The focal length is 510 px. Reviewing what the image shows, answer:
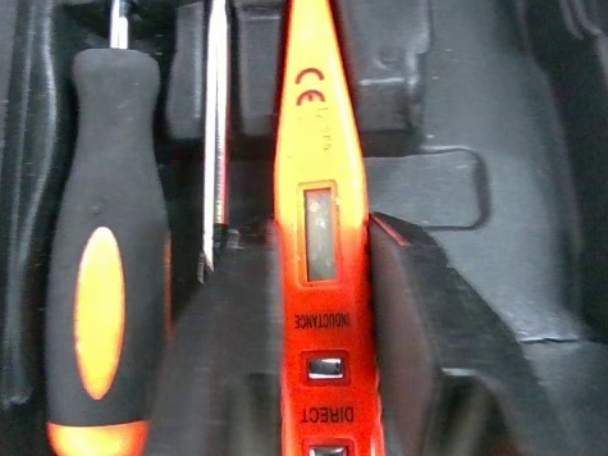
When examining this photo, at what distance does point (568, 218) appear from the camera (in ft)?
0.38

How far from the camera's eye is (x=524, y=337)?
0.375 ft

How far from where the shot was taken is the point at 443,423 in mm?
63

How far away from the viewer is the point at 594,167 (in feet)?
0.37

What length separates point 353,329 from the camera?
89 millimetres

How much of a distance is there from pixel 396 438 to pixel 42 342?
66mm

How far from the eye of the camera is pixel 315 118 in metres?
0.10

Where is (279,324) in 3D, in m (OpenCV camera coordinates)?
(-0.003, 0.012, 0.066)

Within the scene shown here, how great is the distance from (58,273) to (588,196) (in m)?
0.11

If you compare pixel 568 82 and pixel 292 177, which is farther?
pixel 568 82

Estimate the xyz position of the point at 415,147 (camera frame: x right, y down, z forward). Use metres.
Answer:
(0.026, -0.019, 0.117)

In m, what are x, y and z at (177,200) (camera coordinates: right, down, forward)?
(-0.029, -0.006, 0.112)

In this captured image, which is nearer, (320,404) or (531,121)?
(320,404)

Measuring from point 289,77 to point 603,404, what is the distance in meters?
0.09

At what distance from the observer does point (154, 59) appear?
4.08 inches

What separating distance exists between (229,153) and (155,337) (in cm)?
4.2

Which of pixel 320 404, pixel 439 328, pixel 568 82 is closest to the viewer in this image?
pixel 439 328

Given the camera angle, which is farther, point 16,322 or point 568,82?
point 568,82

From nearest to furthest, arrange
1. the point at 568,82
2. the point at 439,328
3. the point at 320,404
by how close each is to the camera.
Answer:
the point at 439,328, the point at 320,404, the point at 568,82

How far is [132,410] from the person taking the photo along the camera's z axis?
0.295ft

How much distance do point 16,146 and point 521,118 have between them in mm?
111

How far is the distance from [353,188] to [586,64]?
63 millimetres

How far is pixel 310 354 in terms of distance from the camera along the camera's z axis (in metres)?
0.09
